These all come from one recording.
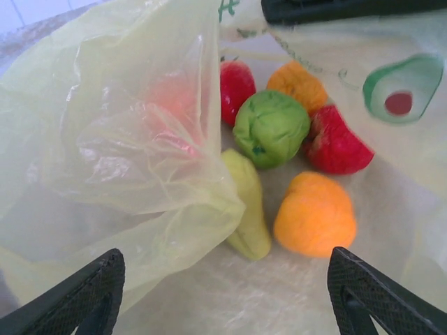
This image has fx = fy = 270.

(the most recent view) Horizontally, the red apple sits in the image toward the right.
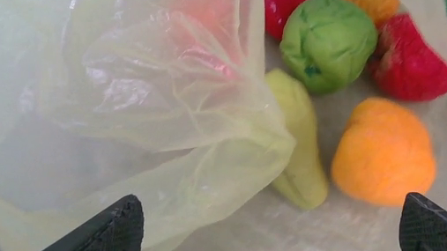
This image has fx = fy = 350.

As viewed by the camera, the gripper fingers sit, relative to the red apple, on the left.
